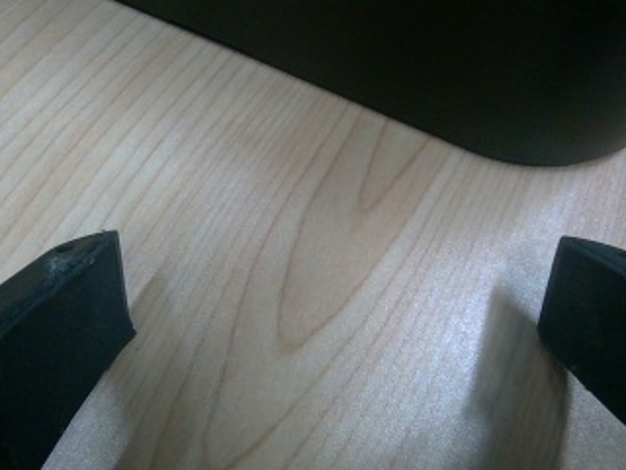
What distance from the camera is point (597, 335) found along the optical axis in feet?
0.241

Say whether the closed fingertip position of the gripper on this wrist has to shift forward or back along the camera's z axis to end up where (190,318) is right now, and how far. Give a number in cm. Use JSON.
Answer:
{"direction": "back", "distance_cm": 2.0}

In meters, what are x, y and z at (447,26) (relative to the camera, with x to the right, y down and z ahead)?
(0.027, -0.042, 0.087)

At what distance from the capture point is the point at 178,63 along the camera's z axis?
0.415 ft

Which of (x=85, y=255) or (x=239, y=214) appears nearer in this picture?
(x=85, y=255)

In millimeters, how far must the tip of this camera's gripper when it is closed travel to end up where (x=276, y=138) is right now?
37

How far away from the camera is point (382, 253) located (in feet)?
0.338

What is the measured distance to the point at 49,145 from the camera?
112 millimetres

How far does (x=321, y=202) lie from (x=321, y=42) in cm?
4.1

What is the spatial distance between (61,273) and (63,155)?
0.060 metres

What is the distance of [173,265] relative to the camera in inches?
3.92

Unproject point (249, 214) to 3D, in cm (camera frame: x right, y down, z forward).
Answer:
(-1.6, -0.5, 10.6)

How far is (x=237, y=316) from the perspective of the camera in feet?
0.312

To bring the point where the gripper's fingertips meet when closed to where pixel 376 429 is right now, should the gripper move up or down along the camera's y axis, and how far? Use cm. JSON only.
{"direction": "down", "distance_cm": 3.2}

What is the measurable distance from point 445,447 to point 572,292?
39 millimetres

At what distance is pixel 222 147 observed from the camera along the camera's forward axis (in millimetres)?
114

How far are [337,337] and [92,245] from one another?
5.3 centimetres

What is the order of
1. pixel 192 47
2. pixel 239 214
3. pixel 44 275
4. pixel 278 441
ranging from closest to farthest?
pixel 44 275
pixel 278 441
pixel 239 214
pixel 192 47

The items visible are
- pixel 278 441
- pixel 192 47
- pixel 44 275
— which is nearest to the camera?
pixel 44 275

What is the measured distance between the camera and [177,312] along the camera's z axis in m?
0.095

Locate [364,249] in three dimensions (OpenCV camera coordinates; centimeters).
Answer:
(1.2, 0.4, 10.3)

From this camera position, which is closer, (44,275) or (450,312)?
(44,275)

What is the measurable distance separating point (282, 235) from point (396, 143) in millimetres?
41

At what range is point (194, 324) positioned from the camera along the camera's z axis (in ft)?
0.308

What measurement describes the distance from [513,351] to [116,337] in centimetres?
8.3

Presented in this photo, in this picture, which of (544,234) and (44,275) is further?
(544,234)

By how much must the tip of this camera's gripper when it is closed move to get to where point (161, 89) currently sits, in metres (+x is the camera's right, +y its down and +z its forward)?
(-0.049, -0.050, 0.008)
